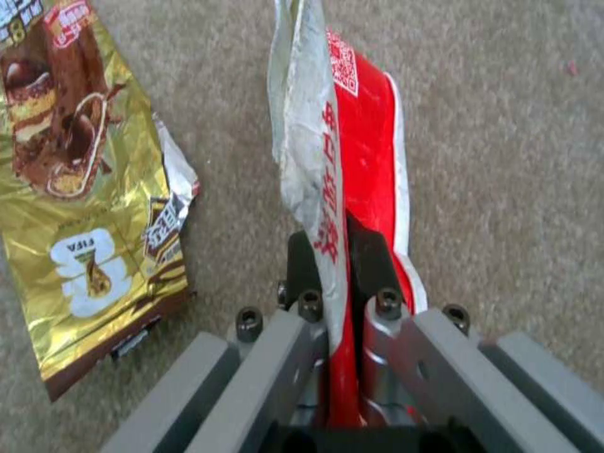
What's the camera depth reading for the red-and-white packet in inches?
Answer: 6.0 in
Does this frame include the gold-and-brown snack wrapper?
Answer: Yes
